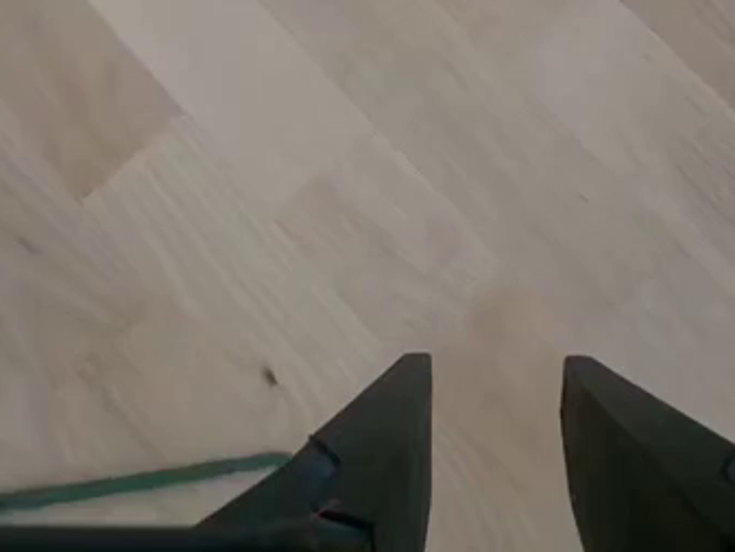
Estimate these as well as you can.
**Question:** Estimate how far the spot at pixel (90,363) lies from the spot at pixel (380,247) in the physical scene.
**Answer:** 10.4cm

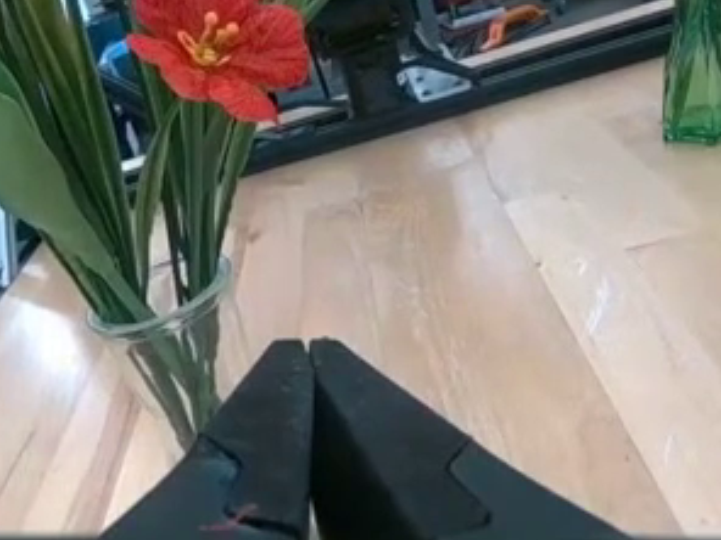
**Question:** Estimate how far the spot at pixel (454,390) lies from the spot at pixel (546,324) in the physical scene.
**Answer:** 6.4cm

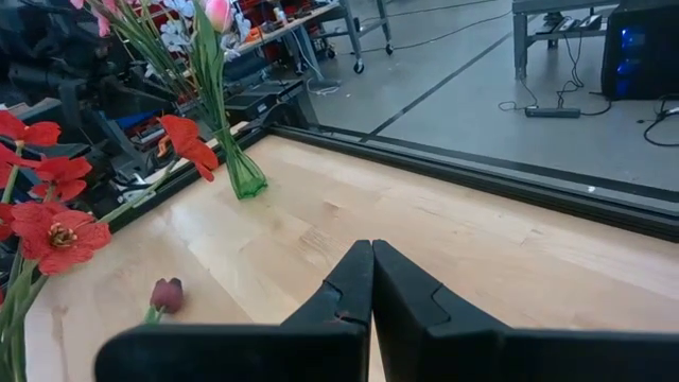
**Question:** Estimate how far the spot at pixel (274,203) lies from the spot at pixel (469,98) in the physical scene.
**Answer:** 241.9cm

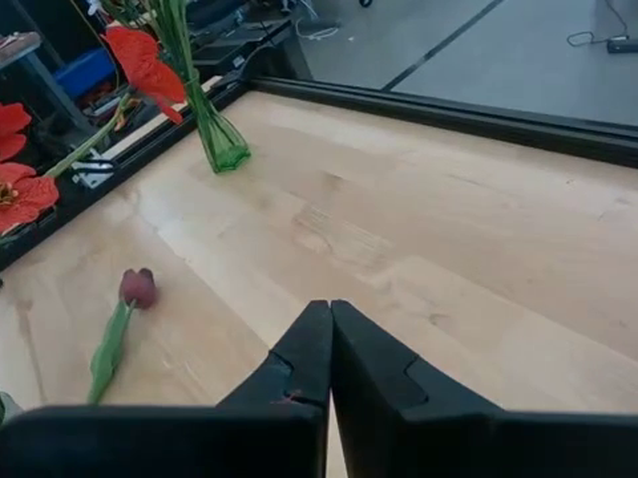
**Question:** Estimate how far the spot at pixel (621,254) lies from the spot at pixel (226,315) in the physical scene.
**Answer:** 31.2cm

